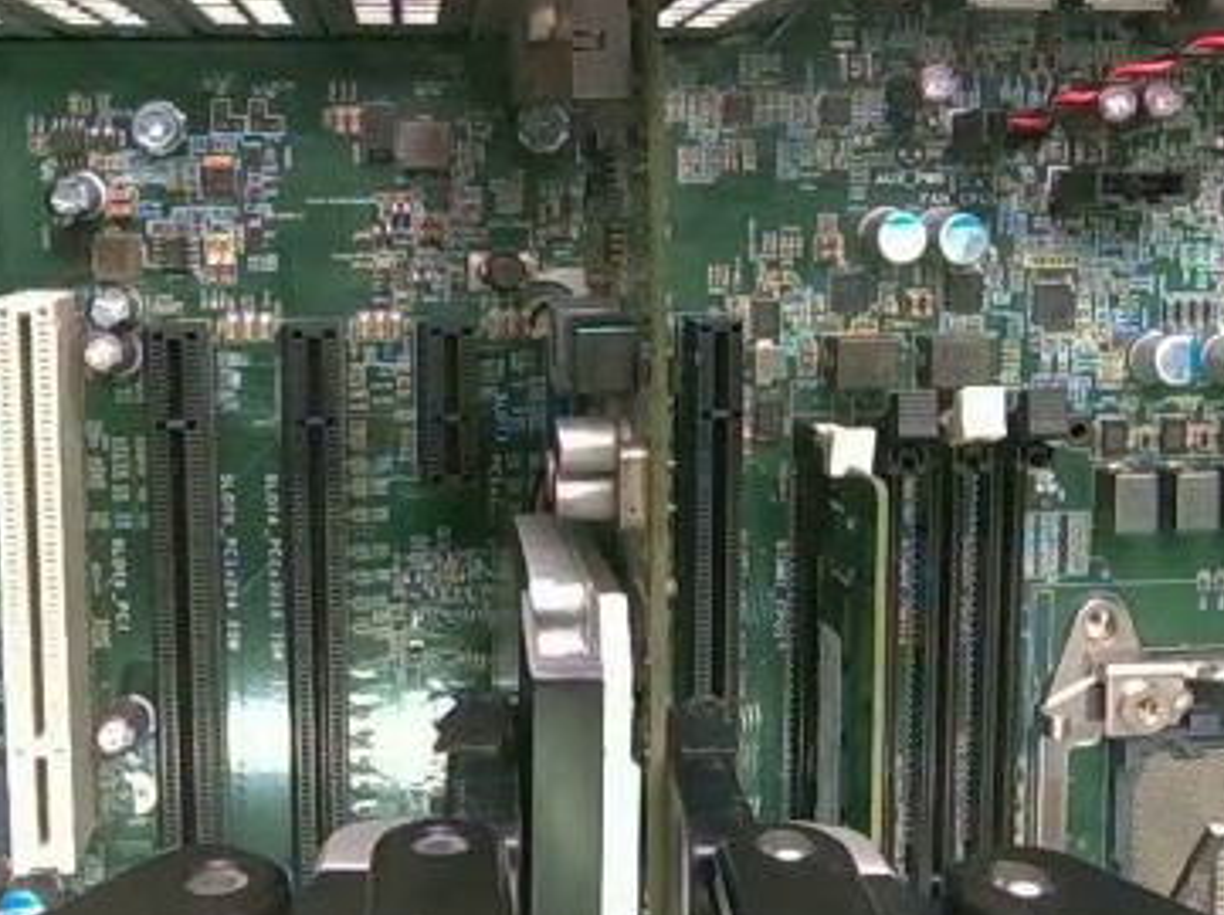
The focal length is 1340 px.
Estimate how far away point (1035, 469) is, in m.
0.218
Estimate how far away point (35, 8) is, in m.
0.173
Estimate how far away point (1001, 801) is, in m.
0.220
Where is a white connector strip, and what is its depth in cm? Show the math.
Location: (32, 320)
Edges: (35, 292), (53, 868)
Size in pixels = sqrt((53 - 35)^2 + (868 - 292)^2) = 576 px
Real size: about 8.5 cm
Distance = focal length * real size / size in pixels = 1340 * 8.5 / 576 = 19.8 cm
